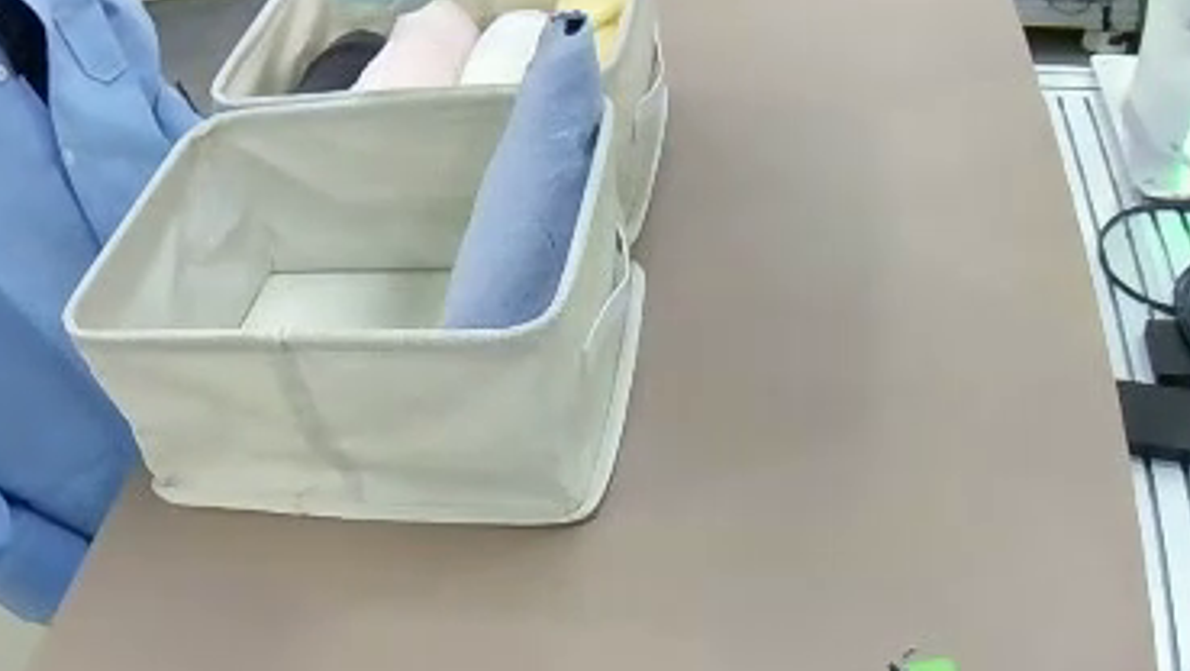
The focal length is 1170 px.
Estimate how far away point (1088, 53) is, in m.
2.369
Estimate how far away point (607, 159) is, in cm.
62.8
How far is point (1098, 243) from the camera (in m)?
0.883
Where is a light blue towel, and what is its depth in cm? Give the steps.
Pixel: (533, 185)
Endpoints: (491, 163), (583, 194)
Span in the image = √((583 - 491)² + (194 - 163)²) = 97 px
Physical span ≈ 5.4 cm
Distance = focal length × physical span / span in the image = 1170 × 5.4 / 97 = 65.1 cm
